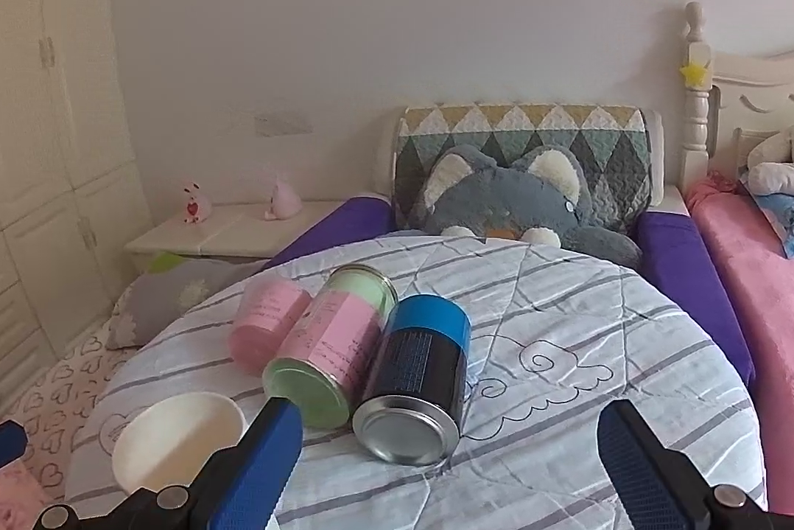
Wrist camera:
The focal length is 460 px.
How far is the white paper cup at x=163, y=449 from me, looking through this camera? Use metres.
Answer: 0.198 metres.
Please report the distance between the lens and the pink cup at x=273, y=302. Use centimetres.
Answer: 36.2 centimetres.
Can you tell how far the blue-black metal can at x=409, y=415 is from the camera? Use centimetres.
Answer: 24.6 centimetres.
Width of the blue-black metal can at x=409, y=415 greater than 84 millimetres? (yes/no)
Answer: No.
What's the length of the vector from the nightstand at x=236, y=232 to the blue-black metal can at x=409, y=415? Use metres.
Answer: 1.375 metres.
